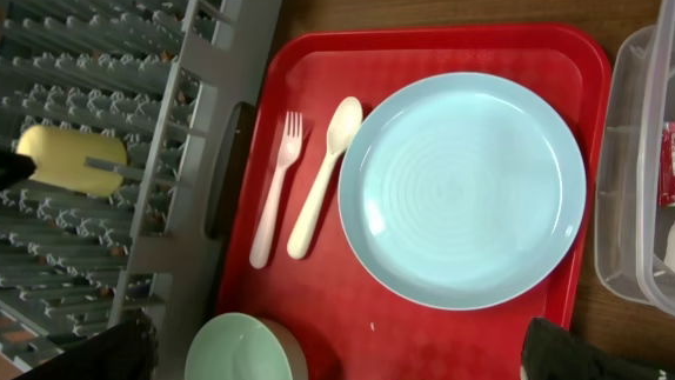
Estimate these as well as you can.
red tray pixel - (x=308, y=54)
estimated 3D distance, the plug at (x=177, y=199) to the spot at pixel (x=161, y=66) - not in frame
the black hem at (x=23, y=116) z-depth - no black hem in this image
